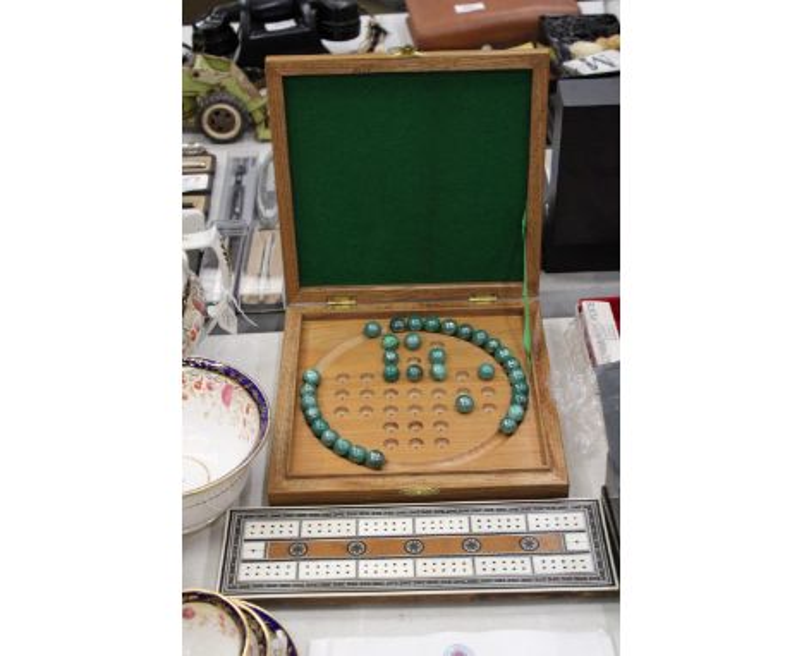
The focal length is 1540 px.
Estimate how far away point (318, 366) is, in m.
1.445
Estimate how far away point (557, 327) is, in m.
1.531
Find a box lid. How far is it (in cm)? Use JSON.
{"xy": [408, 172], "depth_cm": 145.7}
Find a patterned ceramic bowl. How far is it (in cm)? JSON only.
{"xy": [217, 437], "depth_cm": 135.7}
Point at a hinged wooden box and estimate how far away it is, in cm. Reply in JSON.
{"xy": [421, 251], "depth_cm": 149.3}
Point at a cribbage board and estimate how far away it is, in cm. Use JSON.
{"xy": [418, 548], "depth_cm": 128.2}
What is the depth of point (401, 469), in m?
1.338
